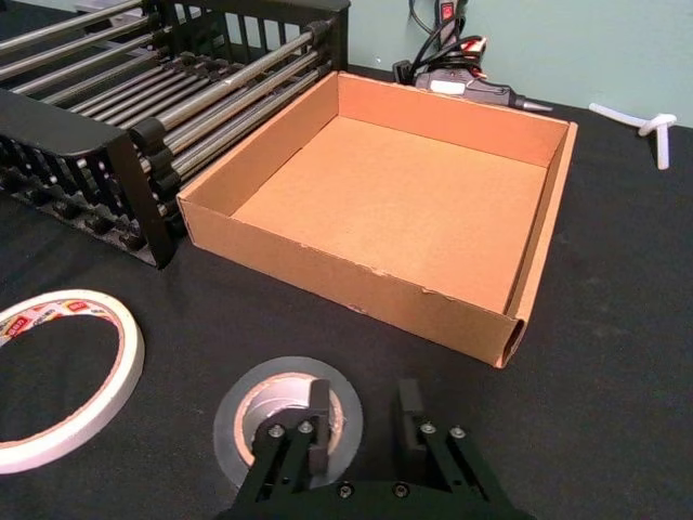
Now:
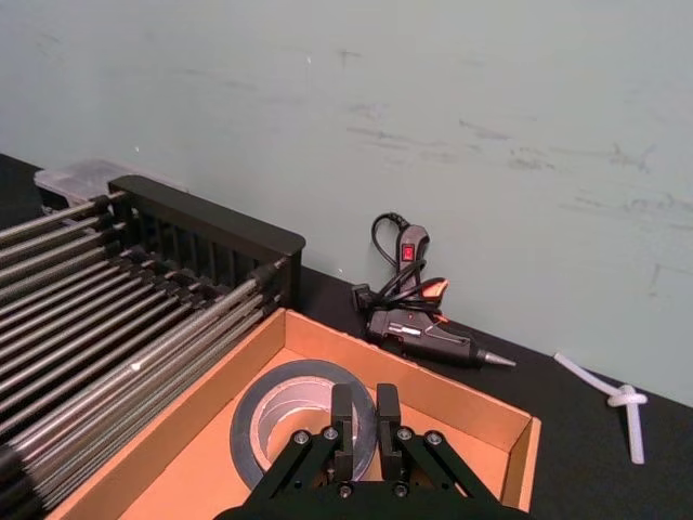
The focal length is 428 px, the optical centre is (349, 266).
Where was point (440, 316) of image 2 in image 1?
[480, 73]
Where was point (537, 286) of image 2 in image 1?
[575, 29]
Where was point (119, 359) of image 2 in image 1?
hidden
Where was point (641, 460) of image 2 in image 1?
[666, 166]
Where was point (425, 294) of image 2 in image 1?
[465, 49]
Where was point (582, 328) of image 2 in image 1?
[617, 68]
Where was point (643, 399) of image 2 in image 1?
[672, 118]
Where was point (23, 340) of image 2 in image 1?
[114, 119]
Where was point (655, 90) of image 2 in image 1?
out of view
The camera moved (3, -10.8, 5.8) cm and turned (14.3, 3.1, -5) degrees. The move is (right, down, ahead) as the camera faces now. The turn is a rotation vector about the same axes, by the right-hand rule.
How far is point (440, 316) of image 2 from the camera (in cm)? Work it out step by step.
In image 1: (480, 73)
Lens distortion: small
Corrected for the turn = (480, 73) rotated by (-14.3, -3.1, 5) degrees = (457, 202)
Shift in y = 202 - 316 = -114 px
Pixels from centre = 202 - 266 = -64 px
Depth = (focal length * move down - pixels from centre * move ahead) / shift = (428 * (-10.8) - (-64) * 5.8) / (-114) = (-4622.4 - (-371.2)) / (-114) = -4251.2 / (-114) = 37.3 cm
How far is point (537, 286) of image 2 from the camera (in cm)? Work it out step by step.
In image 1: (575, 29)
Lens distortion: small
Corrected for the turn = (575, 29) rotated by (-14.3, -3.1, 5) degrees = (541, 174)
Shift in y = 174 - 286 = -112 px
Pixels from centre = 174 - 266 = -92 px
Depth = (focal length * move down - pixels from centre * move ahead) / shift = (428 * (-10.8) - (-92) * 5.8) / (-112) = (-4622.4 - (-533.6)) / (-112) = -4088.8 / (-112) = 36.5 cm
